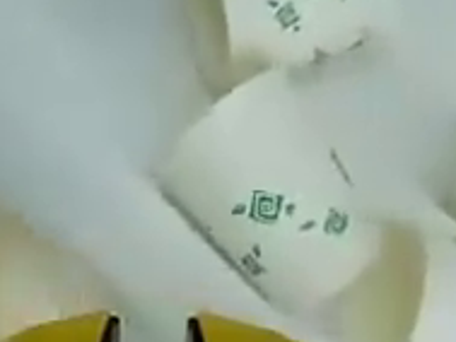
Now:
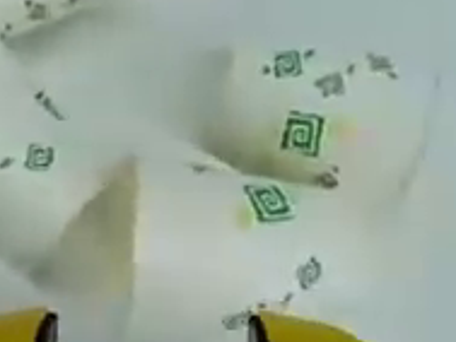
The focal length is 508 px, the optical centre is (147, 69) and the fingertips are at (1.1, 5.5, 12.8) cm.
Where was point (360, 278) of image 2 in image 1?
out of view
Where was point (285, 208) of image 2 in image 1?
out of view
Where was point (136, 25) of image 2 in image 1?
[392, 74]
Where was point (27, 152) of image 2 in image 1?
[327, 217]
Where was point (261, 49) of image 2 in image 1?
out of view
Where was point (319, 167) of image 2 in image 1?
out of view
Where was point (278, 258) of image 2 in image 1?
out of view
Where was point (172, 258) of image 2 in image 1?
[438, 329]
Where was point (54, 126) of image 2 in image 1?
[347, 191]
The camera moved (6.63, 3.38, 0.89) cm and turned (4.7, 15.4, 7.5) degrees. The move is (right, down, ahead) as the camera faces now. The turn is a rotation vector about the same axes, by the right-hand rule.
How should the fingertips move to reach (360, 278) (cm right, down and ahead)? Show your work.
Same point in image 1: out of view, so can't triangulate
Depth by eye ~ 16.7 cm
Right of the camera ~ 8.0 cm
Down from the camera ~ 7.8 cm
Offset = (right, down, depth) - fingertips = (8.0, 7.8, 16.7) - (1.1, 5.5, 12.8) = (6.9, 2.3, 3.9) cm
Is that point where the fingertips would close? no
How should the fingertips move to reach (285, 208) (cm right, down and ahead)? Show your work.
Same point in image 1: out of view, so can't triangulate
Depth by eye ~ 16.3 cm
Right of the camera ~ 4.7 cm
Down from the camera ~ 4.7 cm
Offset = (right, down, depth) - fingertips = (4.7, 4.7, 16.3) - (1.1, 5.5, 12.8) = (3.6, -0.8, 3.5) cm
Is that point where the fingertips would close? no
